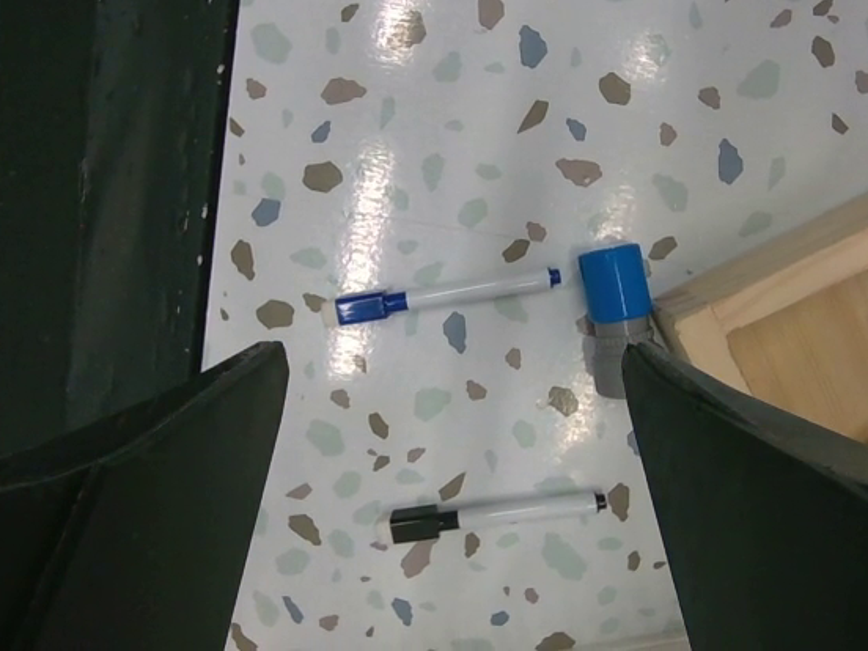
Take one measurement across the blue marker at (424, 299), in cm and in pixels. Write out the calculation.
True size ~ 11.5 cm
Edge pixels: (322, 313), (560, 281)
Apparent size = sqrt((560 - 322)**2 + (313 - 281)**2) = 240 px
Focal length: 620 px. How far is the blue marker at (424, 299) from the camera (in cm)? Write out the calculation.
Depth = focal length * true size / apparent size = 620 * 11.5 / 240 = 29.7 cm
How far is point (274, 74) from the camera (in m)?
0.289
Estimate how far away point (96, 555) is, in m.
0.074
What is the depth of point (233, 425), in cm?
11.6
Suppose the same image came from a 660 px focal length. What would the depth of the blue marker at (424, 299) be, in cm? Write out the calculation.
Depth = focal length * true size / apparent size = 660 * 11.5 / 240 = 31.6 cm
